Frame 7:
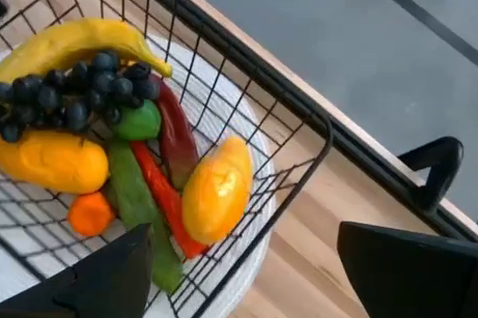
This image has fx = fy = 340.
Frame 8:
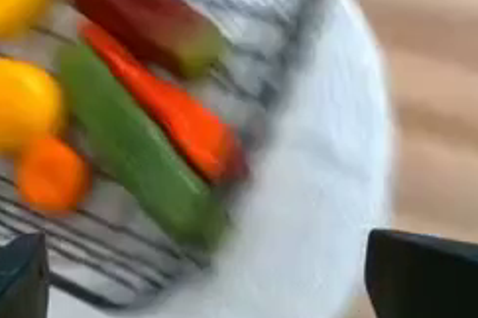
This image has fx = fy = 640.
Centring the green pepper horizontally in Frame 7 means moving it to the right.
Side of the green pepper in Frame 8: left.
